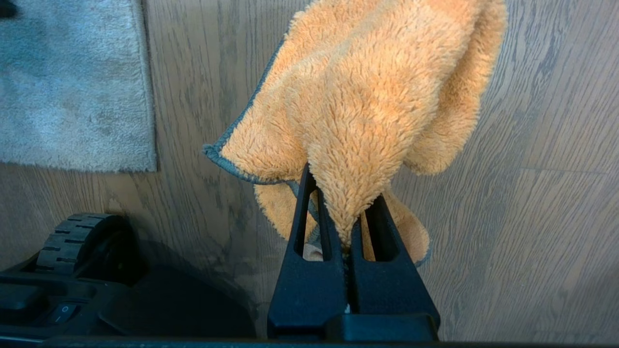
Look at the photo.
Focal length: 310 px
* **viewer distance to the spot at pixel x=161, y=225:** 51 cm
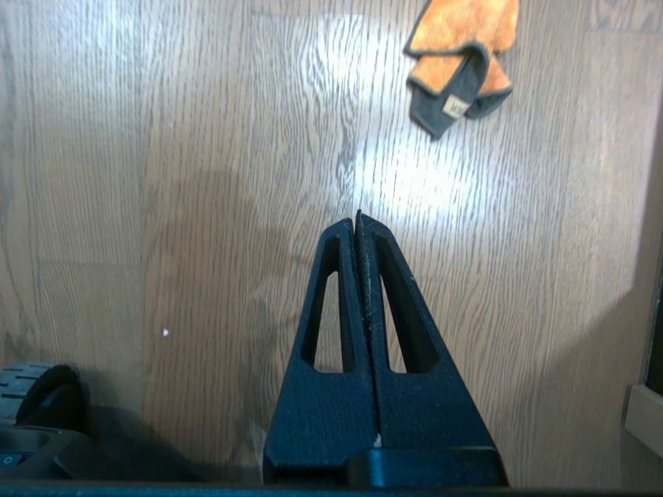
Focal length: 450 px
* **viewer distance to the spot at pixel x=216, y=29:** 50 cm
